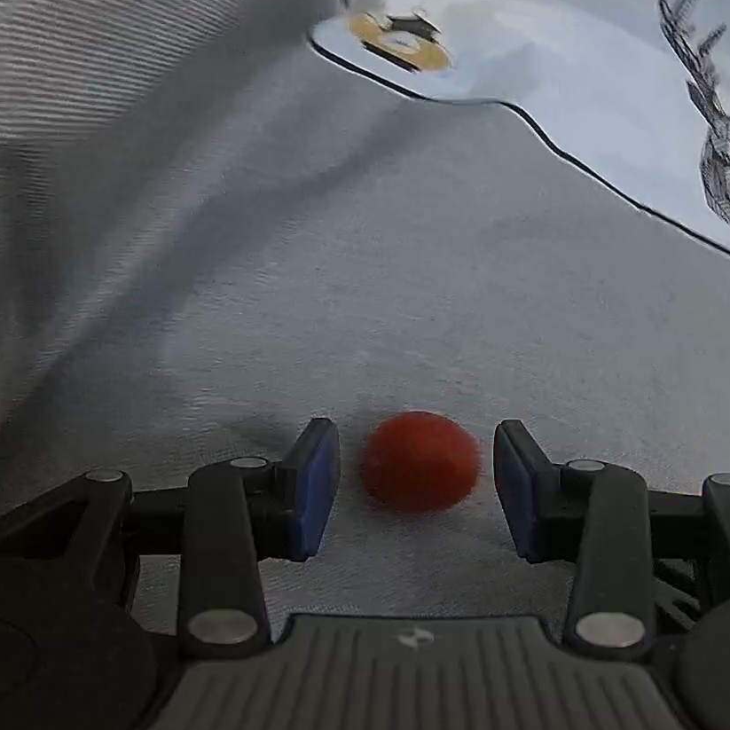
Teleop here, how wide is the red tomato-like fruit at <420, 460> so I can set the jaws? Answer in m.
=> 0.034 metres
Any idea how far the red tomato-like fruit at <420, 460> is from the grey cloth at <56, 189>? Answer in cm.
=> 12.0 centimetres
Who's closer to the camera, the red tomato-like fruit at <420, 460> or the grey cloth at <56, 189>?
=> the grey cloth
